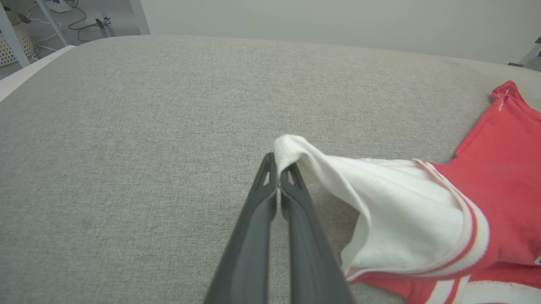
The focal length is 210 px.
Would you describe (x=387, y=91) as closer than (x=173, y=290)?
No

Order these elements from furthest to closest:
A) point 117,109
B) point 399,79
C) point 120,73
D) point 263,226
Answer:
1. point 399,79
2. point 120,73
3. point 117,109
4. point 263,226

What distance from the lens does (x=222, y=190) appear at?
166 millimetres

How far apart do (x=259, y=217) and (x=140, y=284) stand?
0.384 feet

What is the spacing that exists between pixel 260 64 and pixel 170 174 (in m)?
0.196

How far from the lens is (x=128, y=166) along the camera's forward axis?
0.173 m

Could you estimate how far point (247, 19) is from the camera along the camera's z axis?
1.806 feet

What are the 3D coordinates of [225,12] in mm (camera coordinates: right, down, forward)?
(-116, -354, 538)

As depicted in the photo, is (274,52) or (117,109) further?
(274,52)

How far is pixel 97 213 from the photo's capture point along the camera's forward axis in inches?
5.84

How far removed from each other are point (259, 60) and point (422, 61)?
29.8 cm

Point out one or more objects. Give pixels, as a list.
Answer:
- wicker basket (6, 53)
- white sleeve (406, 211)

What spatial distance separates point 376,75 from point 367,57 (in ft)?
0.232

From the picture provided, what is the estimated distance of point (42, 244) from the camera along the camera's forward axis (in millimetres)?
132

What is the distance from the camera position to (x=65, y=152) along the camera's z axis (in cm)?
17.8

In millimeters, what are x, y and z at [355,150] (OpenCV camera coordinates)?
(84, 5, 201)

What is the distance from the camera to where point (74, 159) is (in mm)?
174

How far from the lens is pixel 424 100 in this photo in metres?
0.266
